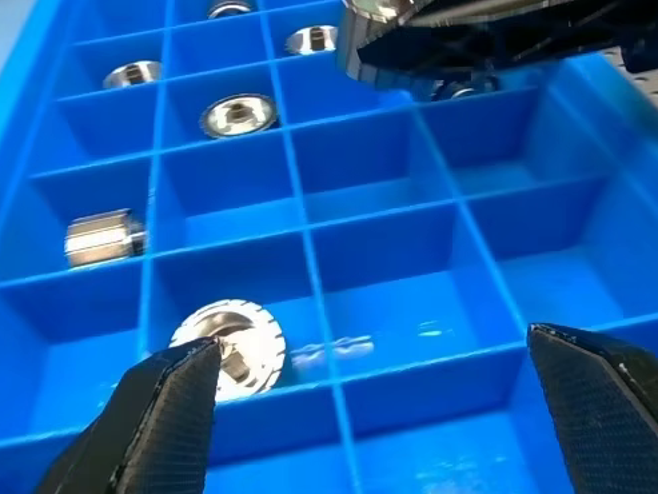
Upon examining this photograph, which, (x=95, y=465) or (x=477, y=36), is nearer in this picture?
(x=95, y=465)

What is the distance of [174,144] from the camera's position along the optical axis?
0.716ft

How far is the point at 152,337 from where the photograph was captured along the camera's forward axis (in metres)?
0.153

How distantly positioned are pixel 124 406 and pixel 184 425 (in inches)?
0.45

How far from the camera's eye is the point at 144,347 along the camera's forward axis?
0.146 metres

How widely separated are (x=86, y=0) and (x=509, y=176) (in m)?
0.226

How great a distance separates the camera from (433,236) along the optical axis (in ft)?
0.601

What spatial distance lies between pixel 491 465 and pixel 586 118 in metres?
0.121

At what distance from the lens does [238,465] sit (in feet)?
0.515

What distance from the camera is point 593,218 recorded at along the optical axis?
7.34 inches

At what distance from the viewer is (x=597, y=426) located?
0.078 m

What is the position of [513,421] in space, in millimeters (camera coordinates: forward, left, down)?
(158, -57, 54)

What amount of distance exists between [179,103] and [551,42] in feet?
0.509

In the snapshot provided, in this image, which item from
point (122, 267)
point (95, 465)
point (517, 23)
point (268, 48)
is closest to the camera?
point (95, 465)

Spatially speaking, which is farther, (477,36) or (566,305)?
(566,305)

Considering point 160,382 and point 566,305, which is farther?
point 566,305

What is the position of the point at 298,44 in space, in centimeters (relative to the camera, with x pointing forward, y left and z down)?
(25.3, 1.4, -9.6)

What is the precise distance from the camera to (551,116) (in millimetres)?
204

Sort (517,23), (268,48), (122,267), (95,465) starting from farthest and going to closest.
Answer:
(268,48) → (122,267) → (517,23) → (95,465)

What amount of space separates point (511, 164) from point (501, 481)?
134 millimetres

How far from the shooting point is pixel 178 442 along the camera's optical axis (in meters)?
0.078

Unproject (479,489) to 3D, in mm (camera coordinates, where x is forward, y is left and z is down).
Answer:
(148, -44, 71)
